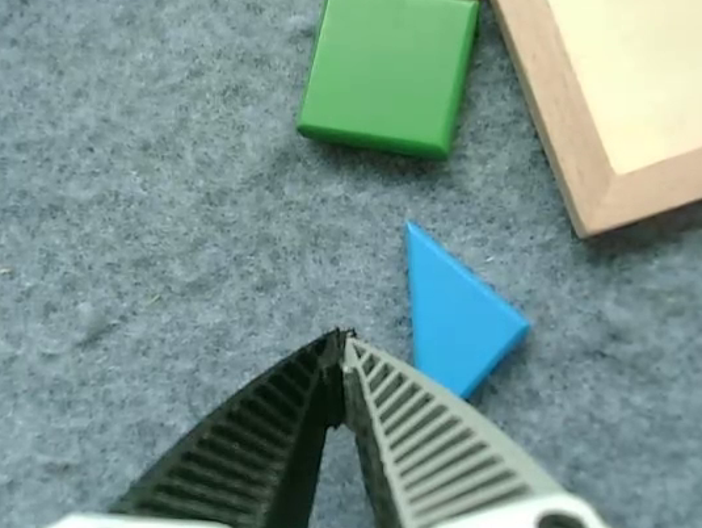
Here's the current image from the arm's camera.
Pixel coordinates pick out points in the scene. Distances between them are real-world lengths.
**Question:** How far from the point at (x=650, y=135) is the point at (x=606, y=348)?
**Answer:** 47 mm

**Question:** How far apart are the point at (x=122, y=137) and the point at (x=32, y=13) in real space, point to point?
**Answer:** 45 mm

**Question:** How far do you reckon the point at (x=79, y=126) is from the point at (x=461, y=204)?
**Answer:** 101 mm

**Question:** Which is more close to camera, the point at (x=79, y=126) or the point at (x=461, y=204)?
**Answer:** the point at (x=461, y=204)

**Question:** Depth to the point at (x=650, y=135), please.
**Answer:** 126 mm

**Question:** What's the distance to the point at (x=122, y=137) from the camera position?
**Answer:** 154 mm

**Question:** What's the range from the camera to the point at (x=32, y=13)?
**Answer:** 163 mm

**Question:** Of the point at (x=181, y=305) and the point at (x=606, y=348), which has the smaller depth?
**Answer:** the point at (x=606, y=348)

